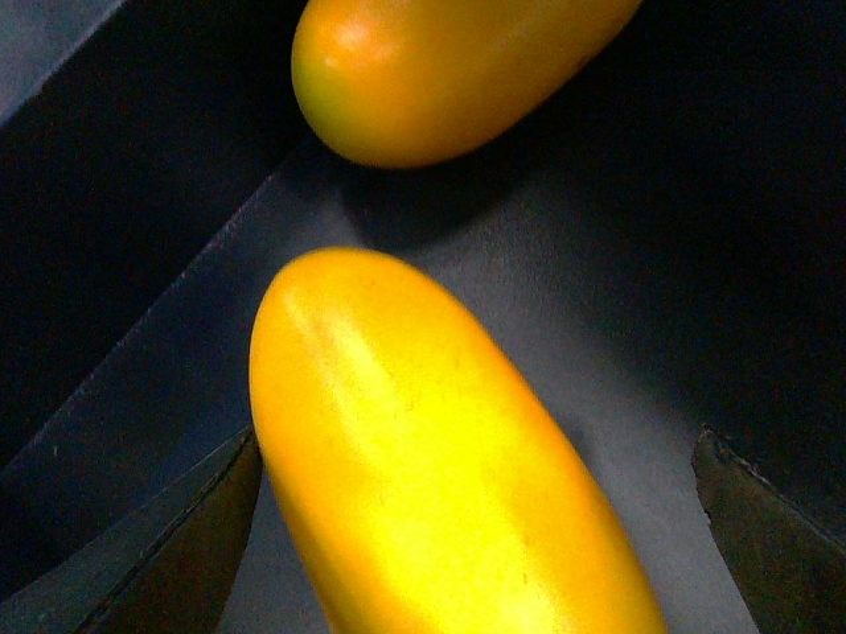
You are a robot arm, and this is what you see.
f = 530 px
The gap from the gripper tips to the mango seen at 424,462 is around 22 millimeters.
